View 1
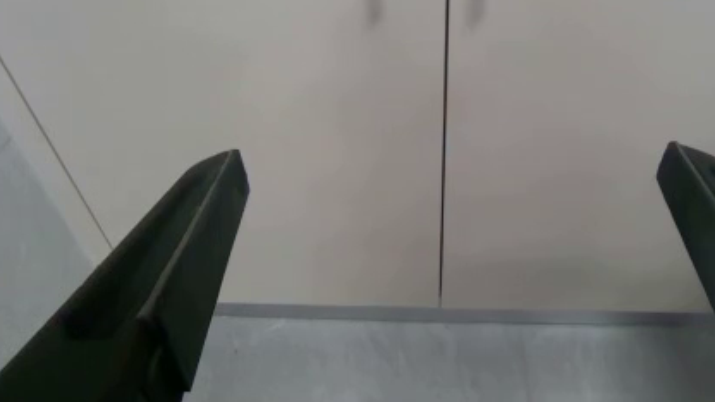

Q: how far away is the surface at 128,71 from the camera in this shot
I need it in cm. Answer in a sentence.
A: The camera is separated from the surface at 128,71 by 53.0 cm.
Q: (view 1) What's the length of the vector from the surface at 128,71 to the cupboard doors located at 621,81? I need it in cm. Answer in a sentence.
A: The estimated distance from the cupboard doors located at 621,81 to the surface at 128,71 is 44.8 cm.
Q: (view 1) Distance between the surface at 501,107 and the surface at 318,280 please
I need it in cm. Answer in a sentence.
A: The segment joining the surface at 501,107 and the surface at 318,280 has a length of 35.1 cm.
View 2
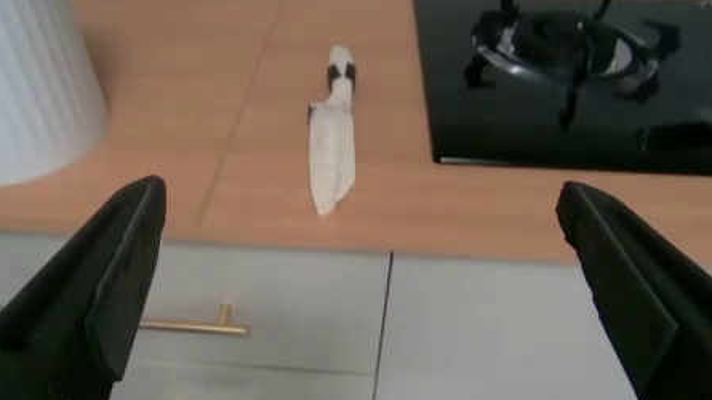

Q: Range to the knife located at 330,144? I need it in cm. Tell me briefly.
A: The depth of the knife located at 330,144 is 47.0 cm.
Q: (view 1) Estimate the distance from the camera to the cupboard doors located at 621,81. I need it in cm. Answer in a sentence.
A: The distance from the camera to the cupboard doors located at 621,81 is 47.5 cm.
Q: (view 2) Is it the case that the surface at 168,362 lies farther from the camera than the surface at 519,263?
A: yes
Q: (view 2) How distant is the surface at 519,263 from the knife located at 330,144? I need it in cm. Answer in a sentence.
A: The Euclidean distance from the knife located at 330,144 to the surface at 519,263 measures 18.9 cm.
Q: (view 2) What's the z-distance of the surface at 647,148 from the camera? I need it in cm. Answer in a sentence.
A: Along the camera's viewing axis, the surface at 647,148 is 51.0 cm out.
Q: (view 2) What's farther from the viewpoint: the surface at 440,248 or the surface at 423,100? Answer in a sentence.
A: Of the two, the surface at 440,248 and the surface at 423,100, the farther is the surface at 423,100.
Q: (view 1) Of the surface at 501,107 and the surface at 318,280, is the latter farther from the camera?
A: yes
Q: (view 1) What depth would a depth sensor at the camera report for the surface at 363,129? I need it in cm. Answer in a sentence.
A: The range from the camera to the surface at 363,129 is 54.7 cm.
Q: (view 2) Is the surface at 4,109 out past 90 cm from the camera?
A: no
